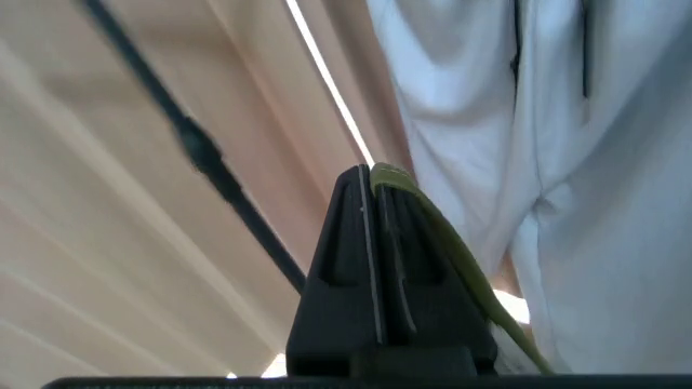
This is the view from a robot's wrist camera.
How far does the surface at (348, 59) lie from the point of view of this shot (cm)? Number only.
50.8
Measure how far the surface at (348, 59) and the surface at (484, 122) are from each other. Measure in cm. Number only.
23.8
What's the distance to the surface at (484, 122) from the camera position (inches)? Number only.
14.0
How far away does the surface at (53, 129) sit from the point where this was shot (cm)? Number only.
50.0
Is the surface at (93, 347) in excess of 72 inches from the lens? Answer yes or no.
no
